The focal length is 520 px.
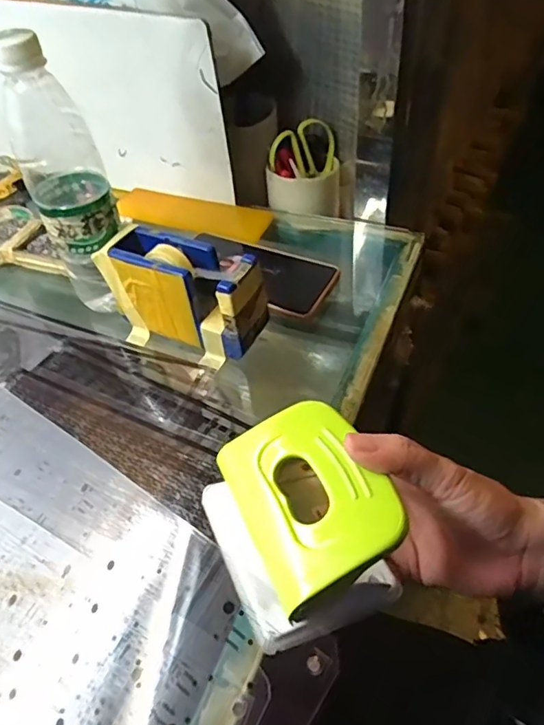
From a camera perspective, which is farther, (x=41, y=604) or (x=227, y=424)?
(x=227, y=424)

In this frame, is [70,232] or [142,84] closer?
[70,232]

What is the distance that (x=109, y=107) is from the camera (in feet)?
1.92

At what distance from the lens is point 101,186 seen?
46.6 centimetres

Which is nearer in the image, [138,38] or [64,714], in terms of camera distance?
[64,714]

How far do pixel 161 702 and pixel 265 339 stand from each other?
48.8 cm

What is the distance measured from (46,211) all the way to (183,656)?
344mm

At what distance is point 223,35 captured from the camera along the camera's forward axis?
50.9cm

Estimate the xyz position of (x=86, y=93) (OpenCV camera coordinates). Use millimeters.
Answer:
(-204, -298, 582)

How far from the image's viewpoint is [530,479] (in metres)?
1.19

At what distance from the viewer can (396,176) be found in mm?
575

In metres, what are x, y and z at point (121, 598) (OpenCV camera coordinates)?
(-0.075, 0.118, 0.264)

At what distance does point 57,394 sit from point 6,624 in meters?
0.19

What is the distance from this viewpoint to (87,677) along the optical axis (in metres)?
0.25

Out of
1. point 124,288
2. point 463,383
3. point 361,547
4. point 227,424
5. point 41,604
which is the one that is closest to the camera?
point 361,547

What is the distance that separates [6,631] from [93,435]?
14.5 centimetres

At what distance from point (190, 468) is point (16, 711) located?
164mm

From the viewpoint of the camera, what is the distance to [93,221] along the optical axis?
43.1 cm

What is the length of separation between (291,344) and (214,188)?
0.21 metres

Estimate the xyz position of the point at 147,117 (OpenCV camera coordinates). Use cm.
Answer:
(-13.6, -26.7, 57.3)

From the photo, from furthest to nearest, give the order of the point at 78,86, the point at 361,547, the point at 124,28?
the point at 78,86 > the point at 124,28 > the point at 361,547

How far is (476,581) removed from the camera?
27.4cm

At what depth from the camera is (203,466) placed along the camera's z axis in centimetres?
37.3
